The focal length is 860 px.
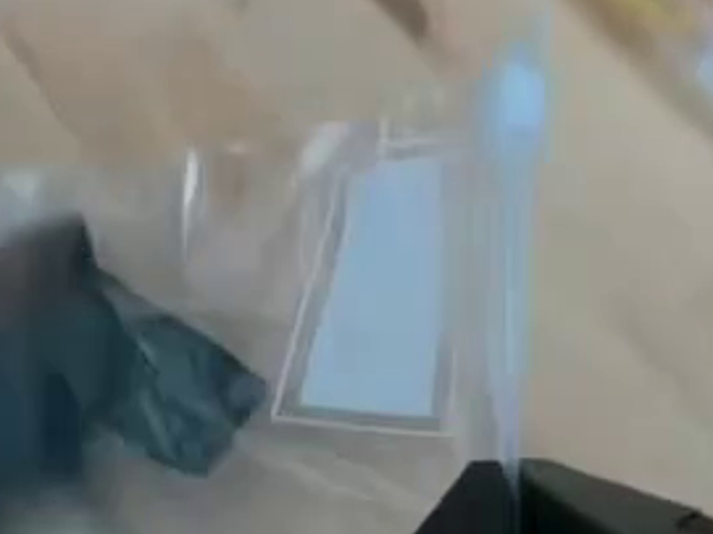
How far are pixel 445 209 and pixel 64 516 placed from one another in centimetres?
11.0

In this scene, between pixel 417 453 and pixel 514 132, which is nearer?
pixel 417 453

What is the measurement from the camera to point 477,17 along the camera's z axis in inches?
9.25

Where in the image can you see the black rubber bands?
[27,406]

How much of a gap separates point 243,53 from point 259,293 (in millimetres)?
68

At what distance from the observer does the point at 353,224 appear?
0.678ft

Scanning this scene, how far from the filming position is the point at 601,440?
0.602 ft

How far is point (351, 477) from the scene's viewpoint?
180mm

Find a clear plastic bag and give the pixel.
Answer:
(369,293)

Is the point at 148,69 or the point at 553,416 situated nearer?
the point at 553,416

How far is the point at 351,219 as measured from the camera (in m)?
0.207

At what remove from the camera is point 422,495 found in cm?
17.8

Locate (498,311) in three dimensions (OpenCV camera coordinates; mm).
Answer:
(33, 11, 197)

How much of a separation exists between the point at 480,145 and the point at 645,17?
0.213 ft

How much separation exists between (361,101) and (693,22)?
9.6 centimetres

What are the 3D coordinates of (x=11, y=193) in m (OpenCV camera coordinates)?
(-0.080, -0.017, 0.209)

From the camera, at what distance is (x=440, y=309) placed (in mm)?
197

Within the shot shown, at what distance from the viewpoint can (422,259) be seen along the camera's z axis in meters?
0.203

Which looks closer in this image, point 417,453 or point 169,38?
point 417,453
